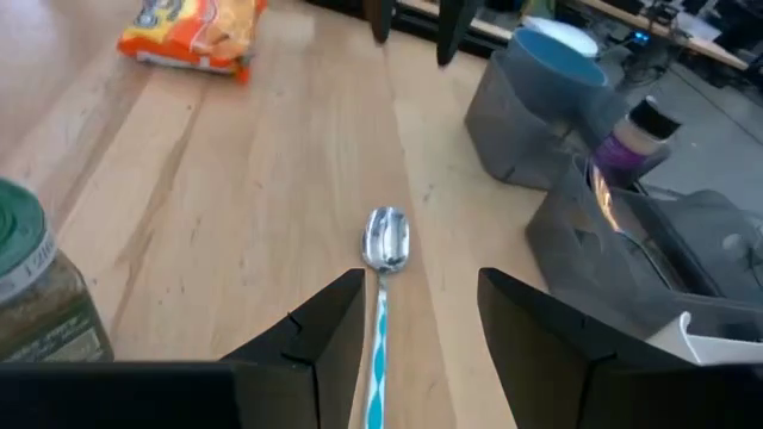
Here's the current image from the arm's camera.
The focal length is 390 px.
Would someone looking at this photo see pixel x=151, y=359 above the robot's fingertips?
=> No.
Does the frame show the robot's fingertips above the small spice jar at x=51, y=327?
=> Yes.
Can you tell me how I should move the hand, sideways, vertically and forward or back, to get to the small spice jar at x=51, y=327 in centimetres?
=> To get to the small spice jar at x=51, y=327: 12.2 cm to the left, 2.4 cm down and 1.0 cm forward.
